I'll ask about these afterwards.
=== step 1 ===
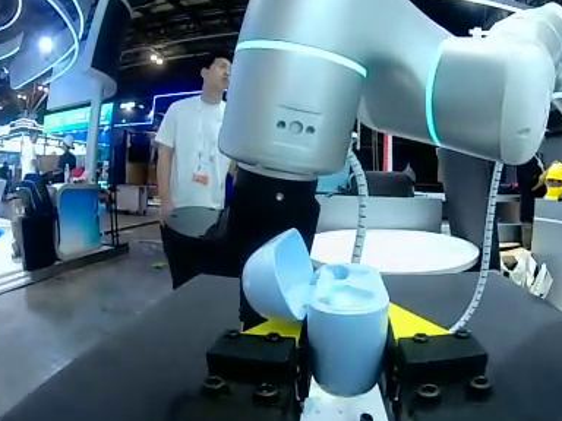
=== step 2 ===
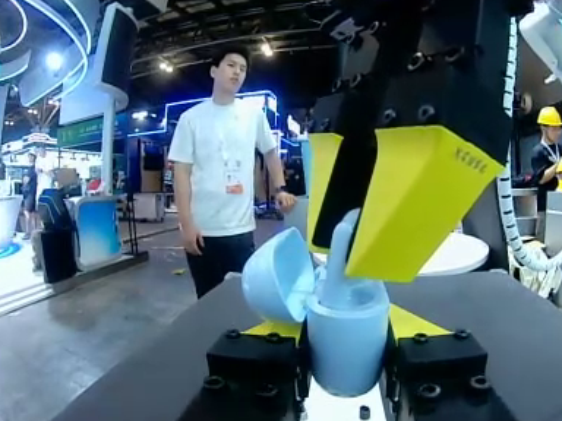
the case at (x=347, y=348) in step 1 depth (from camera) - 0.088 m
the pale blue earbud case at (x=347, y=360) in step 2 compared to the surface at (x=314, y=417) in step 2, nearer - The pale blue earbud case at (x=347, y=360) in step 2
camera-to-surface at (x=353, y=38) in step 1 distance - 0.165 m
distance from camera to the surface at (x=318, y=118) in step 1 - 0.180 m
